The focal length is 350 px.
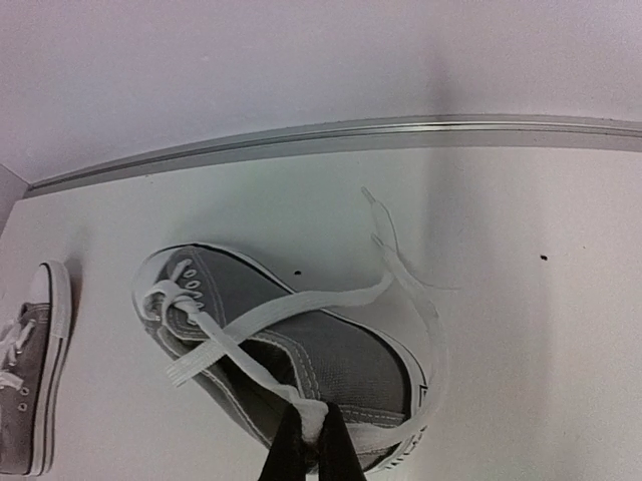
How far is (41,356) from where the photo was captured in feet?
0.883

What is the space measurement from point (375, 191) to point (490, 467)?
0.205 m

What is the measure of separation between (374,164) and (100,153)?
413 millimetres

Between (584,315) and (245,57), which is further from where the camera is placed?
(245,57)

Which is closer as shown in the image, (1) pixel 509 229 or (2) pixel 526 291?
(2) pixel 526 291

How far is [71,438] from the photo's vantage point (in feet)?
0.824

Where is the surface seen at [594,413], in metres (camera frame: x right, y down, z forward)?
(0.167, 0.102, 0.140)

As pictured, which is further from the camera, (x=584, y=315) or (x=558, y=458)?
(x=584, y=315)

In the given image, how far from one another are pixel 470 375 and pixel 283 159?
230 millimetres

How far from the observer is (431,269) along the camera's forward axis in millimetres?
217

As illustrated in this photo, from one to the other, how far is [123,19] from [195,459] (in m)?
0.367

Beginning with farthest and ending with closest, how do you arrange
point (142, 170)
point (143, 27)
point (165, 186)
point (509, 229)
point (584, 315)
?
1. point (142, 170)
2. point (165, 186)
3. point (143, 27)
4. point (509, 229)
5. point (584, 315)

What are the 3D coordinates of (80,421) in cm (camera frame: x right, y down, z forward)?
(-23.1, 17.9, 25.7)

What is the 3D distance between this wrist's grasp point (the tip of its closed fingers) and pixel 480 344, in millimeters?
135

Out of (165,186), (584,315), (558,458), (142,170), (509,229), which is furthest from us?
(142,170)

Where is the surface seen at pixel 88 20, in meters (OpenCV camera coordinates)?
(-0.209, -0.205, 0.228)

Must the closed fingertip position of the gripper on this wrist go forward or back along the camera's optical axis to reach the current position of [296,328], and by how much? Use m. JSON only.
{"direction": "forward", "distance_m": 0.075}

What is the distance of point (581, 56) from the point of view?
0.191 meters

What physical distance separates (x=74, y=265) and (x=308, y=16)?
1.235 ft

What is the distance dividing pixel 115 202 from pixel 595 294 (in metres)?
0.476

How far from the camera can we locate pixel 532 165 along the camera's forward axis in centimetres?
22.0

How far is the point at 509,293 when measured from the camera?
0.631ft

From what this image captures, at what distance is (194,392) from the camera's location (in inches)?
9.22

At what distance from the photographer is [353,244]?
0.244 metres

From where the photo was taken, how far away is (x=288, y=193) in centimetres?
28.4

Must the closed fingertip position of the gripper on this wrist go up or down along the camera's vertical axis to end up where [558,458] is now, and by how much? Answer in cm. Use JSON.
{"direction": "down", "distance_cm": 7.5}

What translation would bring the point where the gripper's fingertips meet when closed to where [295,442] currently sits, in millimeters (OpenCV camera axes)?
(-7, -3, -20)
